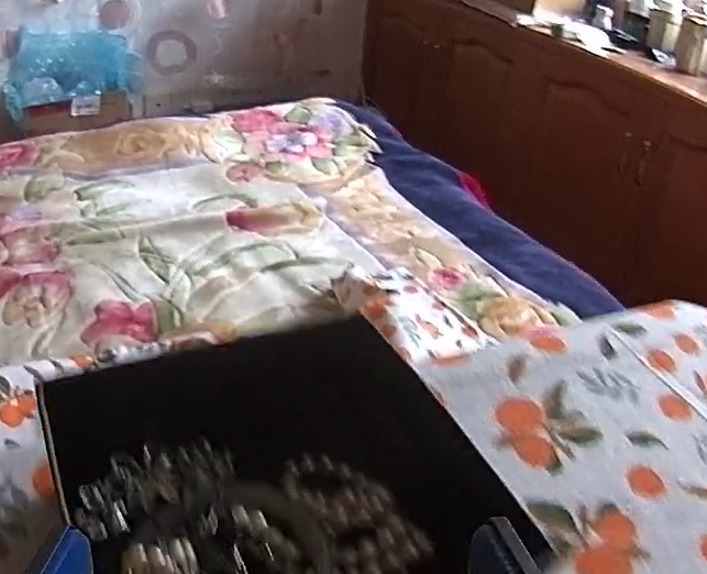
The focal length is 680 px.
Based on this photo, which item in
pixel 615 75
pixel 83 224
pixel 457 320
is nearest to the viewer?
pixel 457 320

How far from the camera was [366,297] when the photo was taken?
735mm

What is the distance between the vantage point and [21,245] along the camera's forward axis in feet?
2.993

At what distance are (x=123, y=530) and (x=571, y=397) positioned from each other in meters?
0.224

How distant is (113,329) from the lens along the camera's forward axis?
76.9 cm

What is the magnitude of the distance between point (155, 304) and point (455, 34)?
136.8cm

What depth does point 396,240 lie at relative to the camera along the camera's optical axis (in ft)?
3.402

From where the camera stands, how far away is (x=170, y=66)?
6.268 ft

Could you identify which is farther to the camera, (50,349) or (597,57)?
(597,57)

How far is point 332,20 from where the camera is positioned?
2079 millimetres

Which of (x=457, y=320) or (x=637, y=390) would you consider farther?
(x=457, y=320)

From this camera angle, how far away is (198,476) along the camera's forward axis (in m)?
0.231

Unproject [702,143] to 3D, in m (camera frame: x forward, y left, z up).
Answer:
(1.243, -0.718, 0.307)

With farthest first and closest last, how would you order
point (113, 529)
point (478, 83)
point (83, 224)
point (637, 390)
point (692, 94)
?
point (478, 83)
point (692, 94)
point (83, 224)
point (637, 390)
point (113, 529)

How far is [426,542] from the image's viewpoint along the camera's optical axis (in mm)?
225

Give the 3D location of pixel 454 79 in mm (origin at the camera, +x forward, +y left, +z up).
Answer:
(1887, -299, 601)

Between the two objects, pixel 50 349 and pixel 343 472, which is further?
pixel 50 349

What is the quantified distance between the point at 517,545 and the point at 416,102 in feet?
6.756

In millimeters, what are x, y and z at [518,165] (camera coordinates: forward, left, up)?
(1740, -437, 324)

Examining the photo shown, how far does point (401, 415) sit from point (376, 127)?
4.099 feet

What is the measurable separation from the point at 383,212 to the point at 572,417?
830 millimetres

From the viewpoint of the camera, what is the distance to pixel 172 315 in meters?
0.807

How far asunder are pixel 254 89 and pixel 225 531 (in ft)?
6.548
